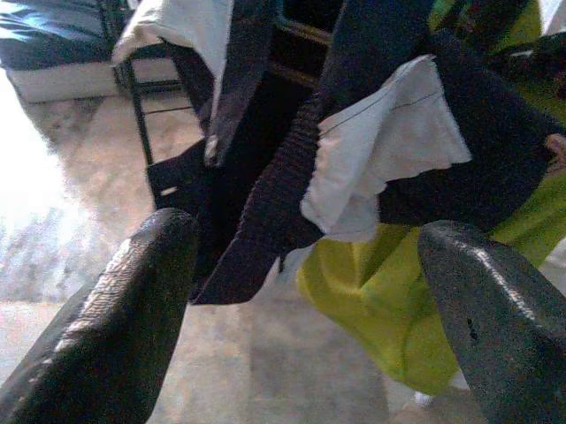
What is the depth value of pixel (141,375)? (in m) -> 0.07 m
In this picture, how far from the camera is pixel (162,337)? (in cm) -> 7 cm
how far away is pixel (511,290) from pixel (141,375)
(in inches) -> 3 in
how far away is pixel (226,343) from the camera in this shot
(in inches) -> 31 in
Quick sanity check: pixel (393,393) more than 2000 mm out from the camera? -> No
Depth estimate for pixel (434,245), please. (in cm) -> 9 cm
